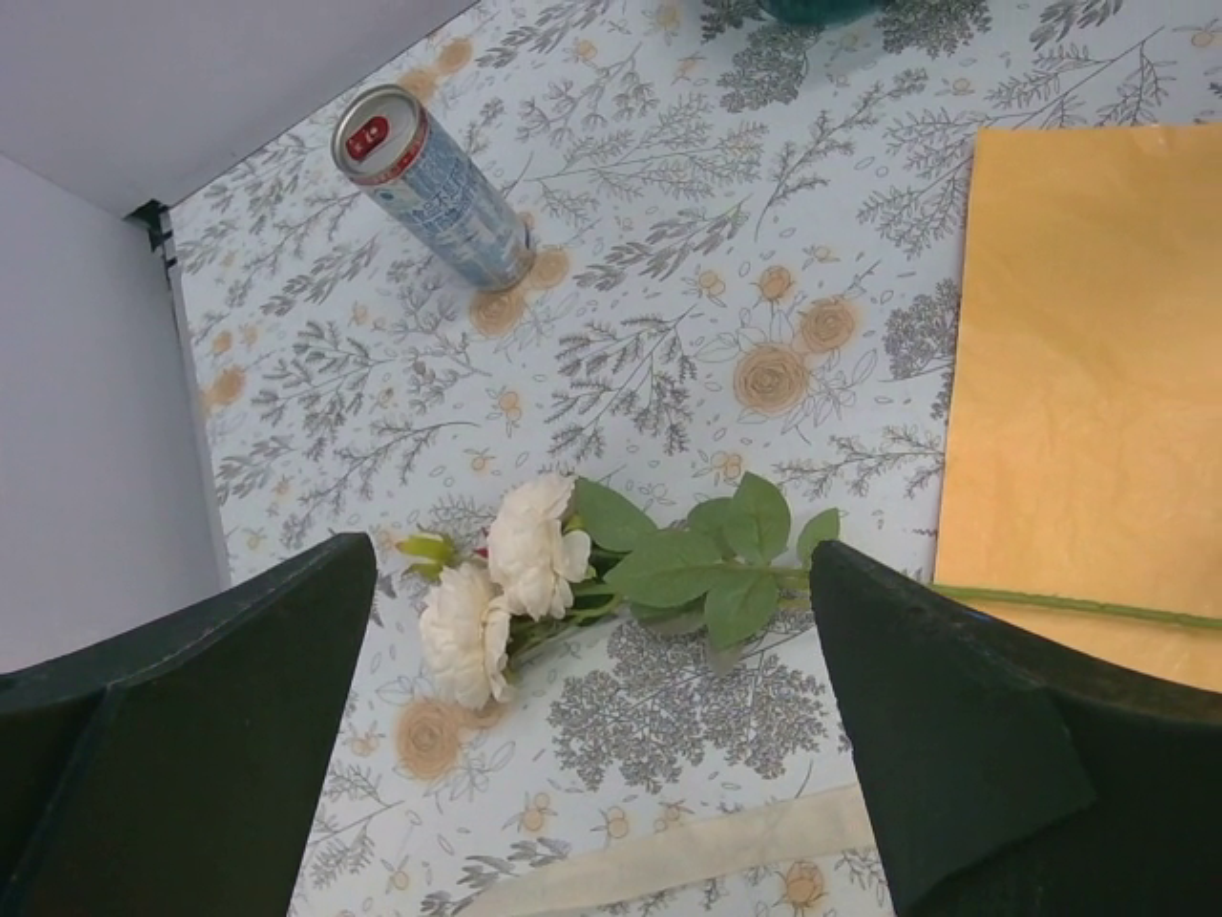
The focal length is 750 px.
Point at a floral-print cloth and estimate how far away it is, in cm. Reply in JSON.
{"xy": [739, 186], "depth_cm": 43.8}
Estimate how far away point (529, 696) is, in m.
0.41
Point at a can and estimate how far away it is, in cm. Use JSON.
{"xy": [396, 153], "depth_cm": 35.8}
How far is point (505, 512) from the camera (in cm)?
38.8
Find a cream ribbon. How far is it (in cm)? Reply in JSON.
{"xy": [821, 822], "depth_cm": 34.8}
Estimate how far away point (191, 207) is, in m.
0.61
